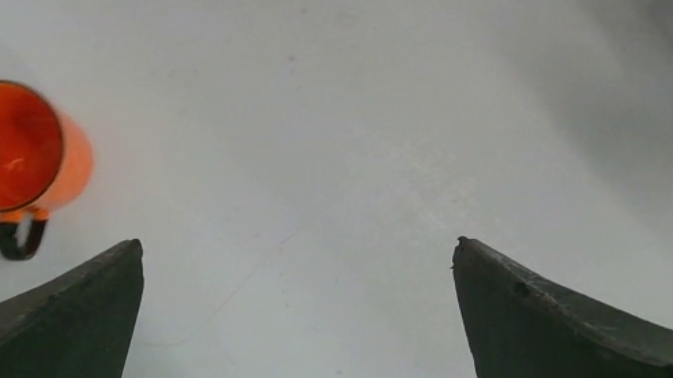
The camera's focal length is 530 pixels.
### Lateral offset, tool tip to the orange mug located at 2,146? In cm, please.
23.9 to the left

### how far ahead along the gripper direction is the orange mug located at 2,146
In cm, please. Just the number.
21.5

